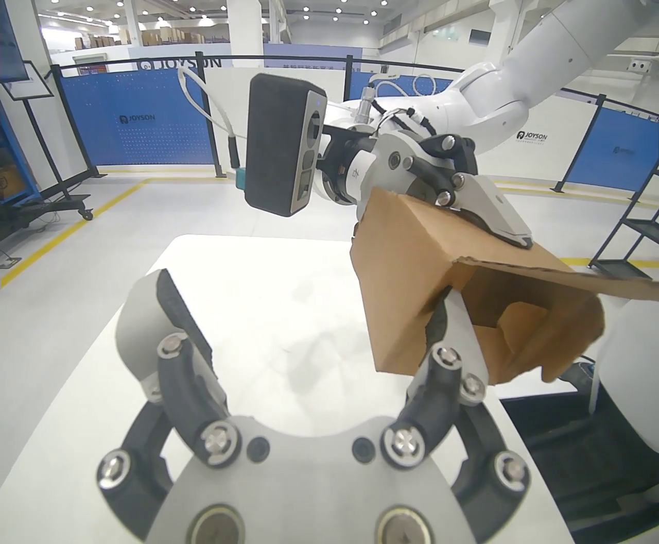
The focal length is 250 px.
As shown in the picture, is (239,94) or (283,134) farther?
(239,94)

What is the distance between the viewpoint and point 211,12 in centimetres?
359.7

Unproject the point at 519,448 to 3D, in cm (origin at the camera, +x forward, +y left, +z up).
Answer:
(28.3, -25.4, -21.3)

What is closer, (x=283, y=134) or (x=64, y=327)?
(x=283, y=134)

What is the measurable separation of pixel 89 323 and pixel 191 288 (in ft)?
3.511

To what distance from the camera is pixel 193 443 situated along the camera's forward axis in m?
0.061

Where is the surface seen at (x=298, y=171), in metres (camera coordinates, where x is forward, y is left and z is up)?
(0.131, 0.009, 0.056)

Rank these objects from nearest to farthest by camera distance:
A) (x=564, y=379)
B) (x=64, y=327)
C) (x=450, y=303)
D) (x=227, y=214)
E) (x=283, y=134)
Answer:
1. (x=450, y=303)
2. (x=283, y=134)
3. (x=564, y=379)
4. (x=64, y=327)
5. (x=227, y=214)

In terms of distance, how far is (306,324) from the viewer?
421 millimetres

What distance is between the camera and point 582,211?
2523 mm

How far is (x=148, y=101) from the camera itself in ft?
7.844

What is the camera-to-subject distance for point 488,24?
3791 mm

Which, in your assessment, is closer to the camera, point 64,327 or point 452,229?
point 452,229

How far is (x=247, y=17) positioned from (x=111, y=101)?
84.00 inches

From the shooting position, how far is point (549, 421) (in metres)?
0.558

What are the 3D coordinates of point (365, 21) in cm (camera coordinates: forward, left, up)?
(434.1, -95.4, 482.2)

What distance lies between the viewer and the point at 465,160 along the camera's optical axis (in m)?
0.141

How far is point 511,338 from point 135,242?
2117 millimetres

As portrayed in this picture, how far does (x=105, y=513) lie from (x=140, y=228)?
212.3 cm

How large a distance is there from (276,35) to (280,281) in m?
4.934

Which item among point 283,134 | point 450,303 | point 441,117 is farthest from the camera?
point 441,117

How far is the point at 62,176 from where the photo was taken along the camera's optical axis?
2.402 metres

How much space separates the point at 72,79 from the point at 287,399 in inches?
147.41
